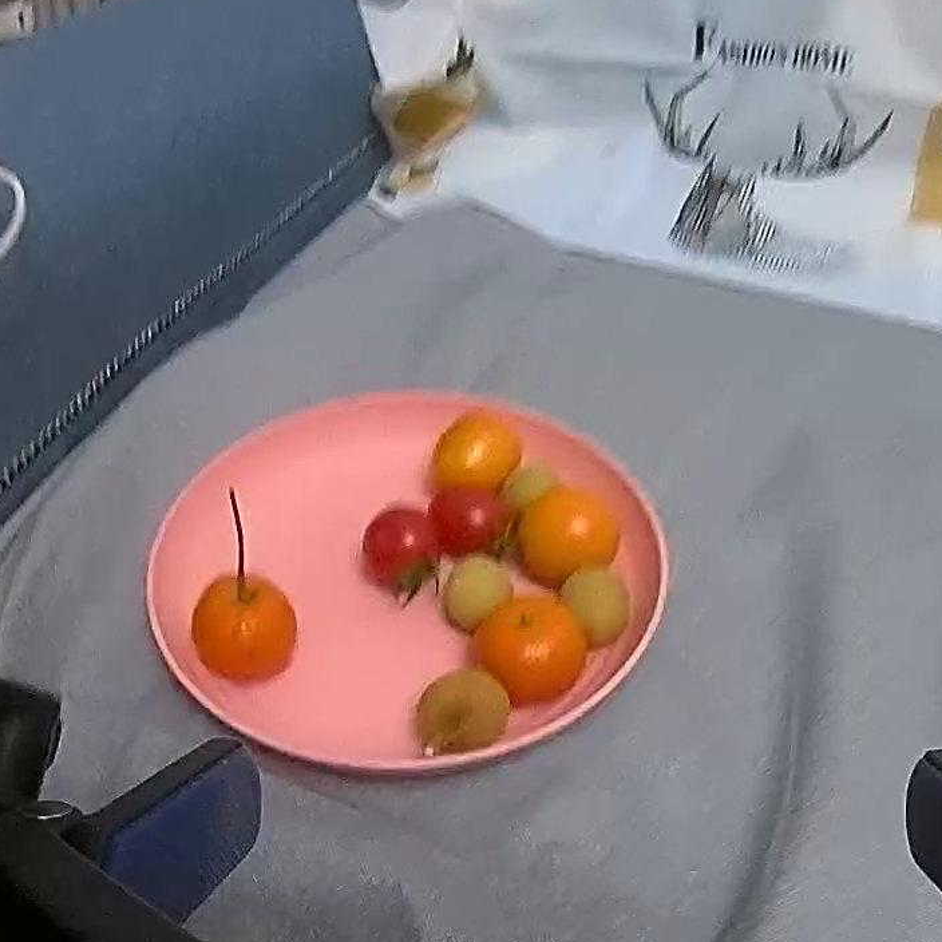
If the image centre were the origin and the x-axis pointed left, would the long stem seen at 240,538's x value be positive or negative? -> positive
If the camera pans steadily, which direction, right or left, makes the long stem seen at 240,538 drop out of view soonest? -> right
